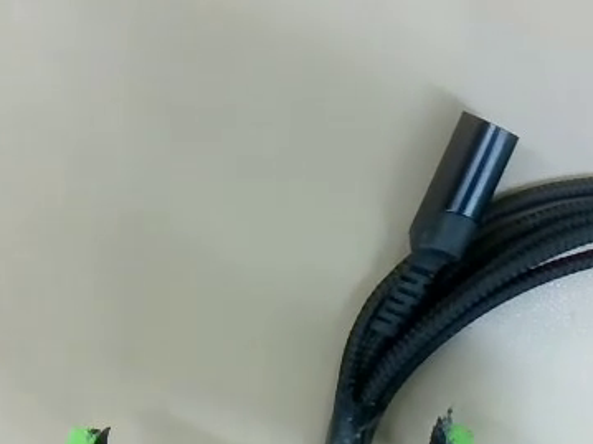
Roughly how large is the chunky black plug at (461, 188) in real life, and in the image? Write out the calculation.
True size ≈ 3.0 cm
Endpoints: (433, 251), (491, 123)
Apparent size = √((491 − 433)² + (251 − 123)²) = 141 px
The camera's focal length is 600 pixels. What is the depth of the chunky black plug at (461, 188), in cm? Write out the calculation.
Depth = focal length × true size ÷ apparent size = 600 × 3.0 ÷ 141 = 12.8 cm
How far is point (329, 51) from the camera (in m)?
0.131
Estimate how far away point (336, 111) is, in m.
0.135
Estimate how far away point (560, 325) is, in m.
0.147
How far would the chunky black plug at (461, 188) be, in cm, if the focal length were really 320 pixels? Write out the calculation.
Depth = focal length × true size ÷ apparent size = 320 × 3.0 ÷ 141 = 6.8 cm
